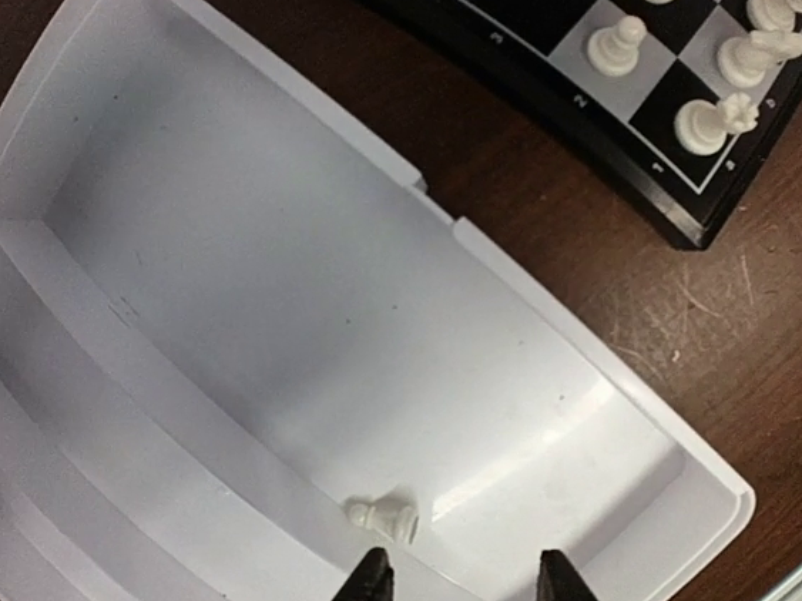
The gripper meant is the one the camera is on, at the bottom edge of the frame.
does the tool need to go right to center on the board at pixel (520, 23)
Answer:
Yes.
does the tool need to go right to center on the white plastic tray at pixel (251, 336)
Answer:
No.
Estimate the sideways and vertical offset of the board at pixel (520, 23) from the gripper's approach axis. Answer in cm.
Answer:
right 2 and up 12
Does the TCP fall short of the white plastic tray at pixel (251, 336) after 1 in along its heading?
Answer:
Yes.
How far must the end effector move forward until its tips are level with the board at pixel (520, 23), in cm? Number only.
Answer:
9
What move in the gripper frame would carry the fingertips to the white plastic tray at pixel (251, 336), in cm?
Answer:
left 7, up 2 and forward 7
